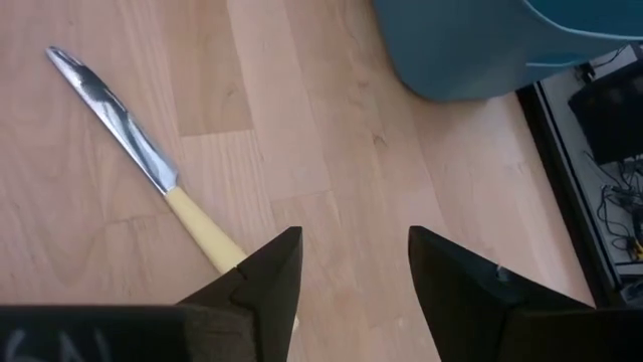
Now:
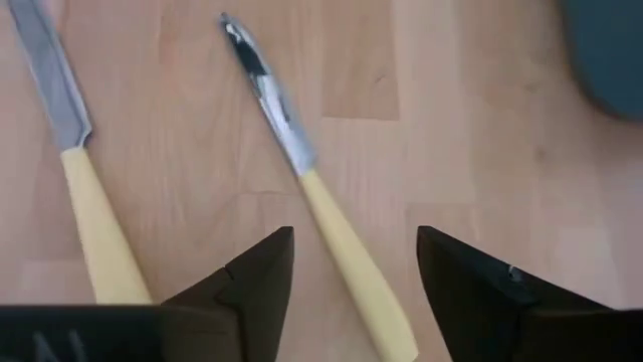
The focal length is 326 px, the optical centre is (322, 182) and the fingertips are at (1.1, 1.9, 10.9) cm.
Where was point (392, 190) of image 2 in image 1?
[256, 190]
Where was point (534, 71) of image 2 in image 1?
[364, 70]
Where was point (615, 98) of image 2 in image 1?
[421, 86]
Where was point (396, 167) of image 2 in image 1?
[257, 170]
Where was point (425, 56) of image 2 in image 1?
[269, 68]
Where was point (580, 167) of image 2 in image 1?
[407, 144]
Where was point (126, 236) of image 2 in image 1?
out of view
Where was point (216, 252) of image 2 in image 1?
[92, 285]
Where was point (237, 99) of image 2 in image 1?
[86, 133]
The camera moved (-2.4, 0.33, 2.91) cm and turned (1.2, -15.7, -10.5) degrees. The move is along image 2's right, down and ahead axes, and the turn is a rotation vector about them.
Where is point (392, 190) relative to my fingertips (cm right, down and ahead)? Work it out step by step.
Same point in image 1: (256, 190)
Lens distortion: small
With the camera's turn undone = (256, 190) rotated by (-1.2, 15.7, 10.5) degrees = (345, 193)
Parallax in x = 345 − 392 = -47 px
Pixels from centre = 345 − 322 = 23 px
Depth = (focal length × move right − pixels from centre × move ahead) ÷ parallax = (326 × (-2.4) − 23 × 2.91) ÷ (-47) = (-782.4 − 66.93) ÷ (-47) = -849.33 ÷ (-47) = 18.1 cm
Right of the camera = (x − centre x) × depth ÷ focal length = (392 − 322) × 18.1 ÷ 326 = 3.9 cm
Down from the camera = (y − centre y) × depth ÷ focal length = (190 − 182) × 18.1 ÷ 326 = 0.4 cm
Offset = (right, down, depth) − fingertips = (3.9, 0.4, 18.1) − (1.1, 1.9, 10.9) = (2.8, -1.5, 7.2) cm
Between the fingers? no
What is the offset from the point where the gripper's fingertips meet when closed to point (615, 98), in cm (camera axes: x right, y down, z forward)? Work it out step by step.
Same point in image 1: (421, 86)
Lens distortion: small
With the camera's turn undone = (421, 86) rotated by (-1.2, 15.7, 10.5) degrees = (548, 111)
Parallax in x = 548 − 615 = -67 px
Pixels from centre = 548 − 322 = 226 px
Depth = (focal length × move right − pixels from centre × move ahead) ÷ parallax = (326 × (-2.4) − 226 × 2.91) ÷ (-67) = (-782.4 − 657.66) ÷ (-67) = -1440.06 ÷ (-67) = 21.5 cm
Right of the camera ≈ 19.5 cm
Down from the camera ≈ -5.6 cm
Offset = (right, down, depth) − fingertips = (19.5, -5.6, 21.5) − (1.1, 1.9, 10.9) = (18.4, -7.5, 10.6) cm
Between the fingers? no
